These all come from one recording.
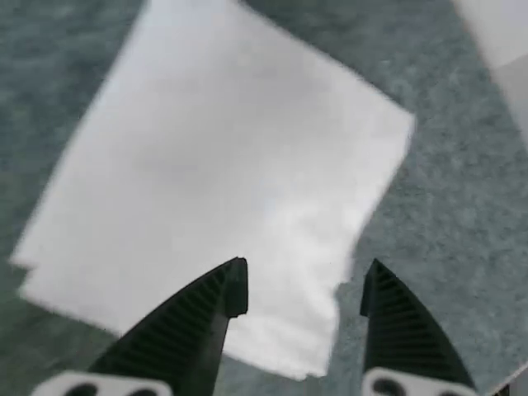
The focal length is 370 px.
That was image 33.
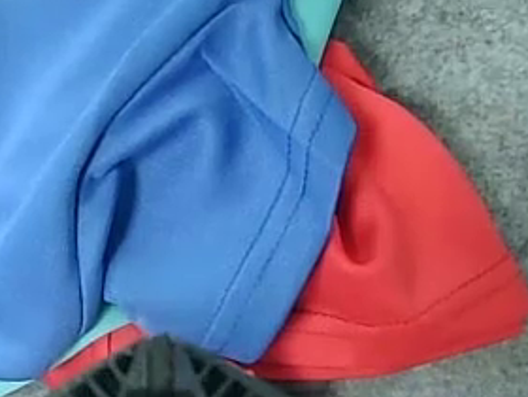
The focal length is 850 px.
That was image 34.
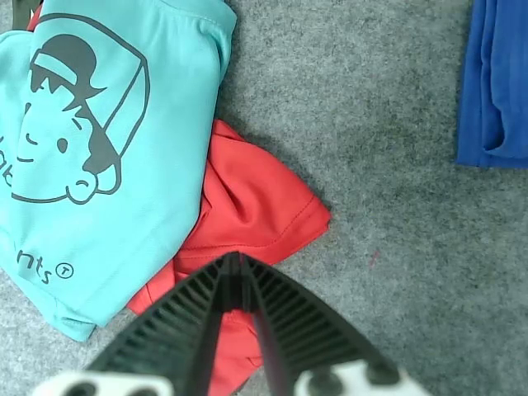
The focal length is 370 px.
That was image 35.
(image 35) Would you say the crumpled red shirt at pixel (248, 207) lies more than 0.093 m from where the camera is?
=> yes
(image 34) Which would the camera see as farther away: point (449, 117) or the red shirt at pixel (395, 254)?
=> point (449, 117)
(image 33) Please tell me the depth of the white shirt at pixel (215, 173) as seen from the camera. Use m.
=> 0.201 m
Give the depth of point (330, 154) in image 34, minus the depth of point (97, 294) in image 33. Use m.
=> 0.039 m
